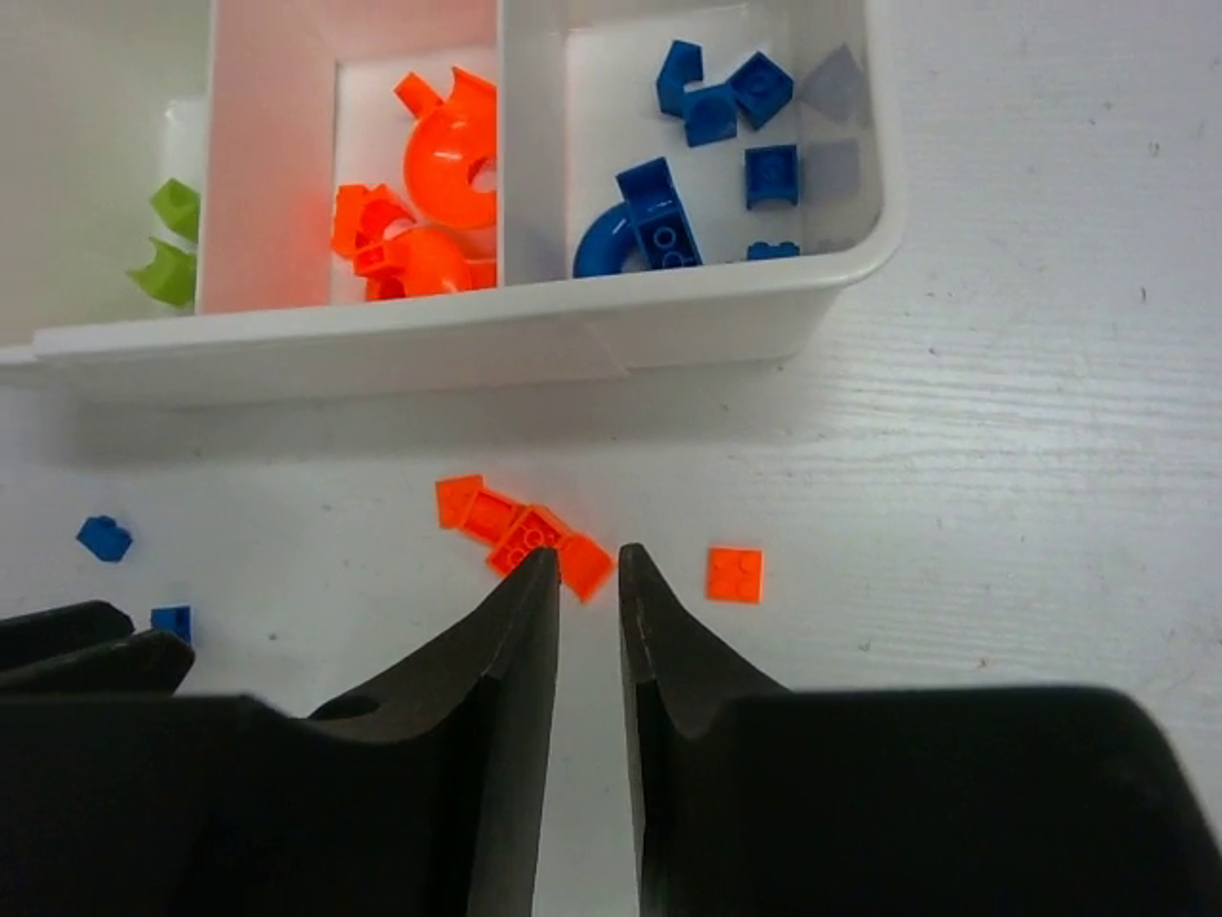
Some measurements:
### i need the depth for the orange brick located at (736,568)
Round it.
Roughly 23 centimetres.

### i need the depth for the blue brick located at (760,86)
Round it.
Roughly 23 centimetres.

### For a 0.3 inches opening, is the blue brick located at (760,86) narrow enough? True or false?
false

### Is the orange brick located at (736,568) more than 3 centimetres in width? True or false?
false

